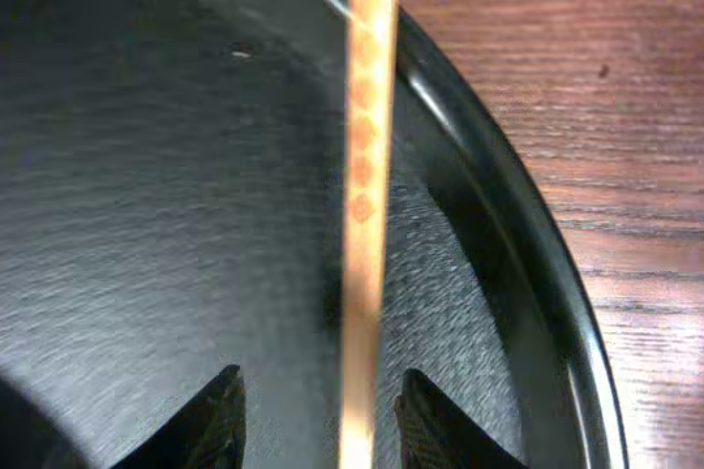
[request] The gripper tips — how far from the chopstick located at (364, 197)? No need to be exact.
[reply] Around 4 cm to the chopstick located at (364, 197).
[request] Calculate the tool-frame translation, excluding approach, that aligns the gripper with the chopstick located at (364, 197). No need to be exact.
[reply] The gripper should go 1 cm right and 4 cm up.
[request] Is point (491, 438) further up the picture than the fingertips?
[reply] No.
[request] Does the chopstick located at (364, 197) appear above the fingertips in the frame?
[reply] Yes.
